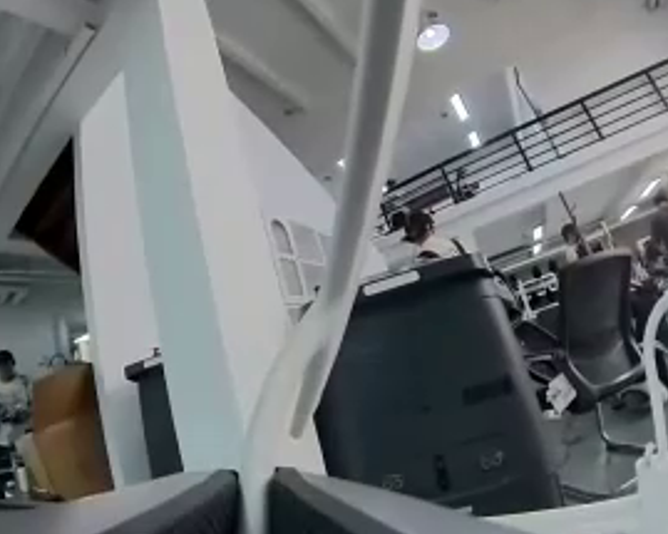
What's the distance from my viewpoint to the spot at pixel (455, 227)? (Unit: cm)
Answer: ~592 centimetres
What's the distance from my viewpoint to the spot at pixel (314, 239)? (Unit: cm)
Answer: ~278 centimetres
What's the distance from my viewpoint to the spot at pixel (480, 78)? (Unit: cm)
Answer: ~581 centimetres
